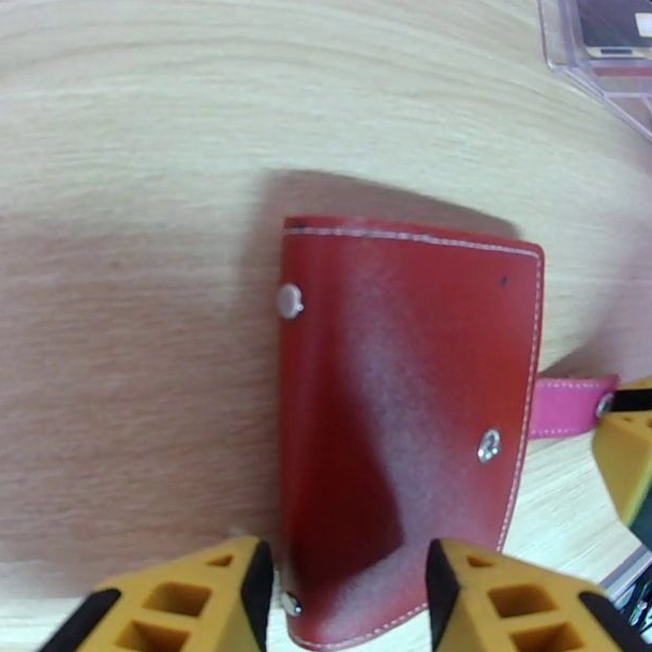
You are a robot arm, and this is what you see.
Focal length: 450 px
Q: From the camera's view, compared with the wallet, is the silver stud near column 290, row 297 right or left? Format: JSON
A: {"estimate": "left"}
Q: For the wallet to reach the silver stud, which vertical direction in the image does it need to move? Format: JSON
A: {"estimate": "up"}
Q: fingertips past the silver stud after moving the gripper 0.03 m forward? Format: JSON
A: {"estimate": true}
